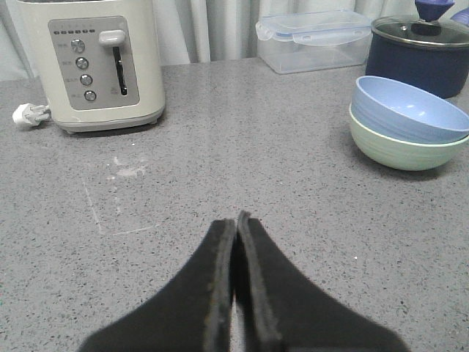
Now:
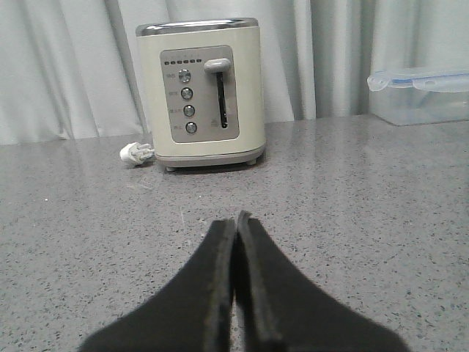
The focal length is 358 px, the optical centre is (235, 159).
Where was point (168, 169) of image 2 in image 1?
[70, 133]
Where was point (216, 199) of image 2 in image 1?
[124, 167]
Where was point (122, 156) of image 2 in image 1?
[16, 120]
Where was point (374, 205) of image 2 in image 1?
[256, 166]
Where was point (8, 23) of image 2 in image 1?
out of view
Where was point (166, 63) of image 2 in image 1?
[56, 32]
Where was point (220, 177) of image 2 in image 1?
[124, 140]
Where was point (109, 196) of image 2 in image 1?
[12, 168]
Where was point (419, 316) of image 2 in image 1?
hidden
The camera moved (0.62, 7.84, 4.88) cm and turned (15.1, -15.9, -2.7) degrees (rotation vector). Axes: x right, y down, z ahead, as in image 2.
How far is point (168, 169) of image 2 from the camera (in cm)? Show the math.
Match in image 1: (70, 133)
Lens distortion: small
Corrected for the turn = (70, 133) rotated by (-15.1, 15.9, 2.7) degrees = (178, 222)
Shift in y = 222 - 169 = 53 px
Pixels from centre = 222 - 159 = 63 px
Depth = (focal length · move down - pixels from centre · move ahead) / shift = (358 · 7.84 - 63 · 4.88) / 53 = (2806.72 - 307.44) / 53 = 2499.28 / 53 = 47.2 cm
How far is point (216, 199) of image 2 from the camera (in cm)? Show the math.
Match in image 1: (124, 167)
Lens distortion: small
Corrected for the turn = (124, 167) rotated by (-15.1, 15.9, 2.7) degrees = (222, 259)
Shift in y = 259 - 199 = 60 px
Pixels from centre = 259 - 159 = 100 px
Depth = (focal length · move down - pixels from centre · move ahead) / shift = (358 · 7.84 - 100 · 4.88) / 60 = (2806.72 - 488) / 60 = 2318.72 / 60 = 38.6 cm
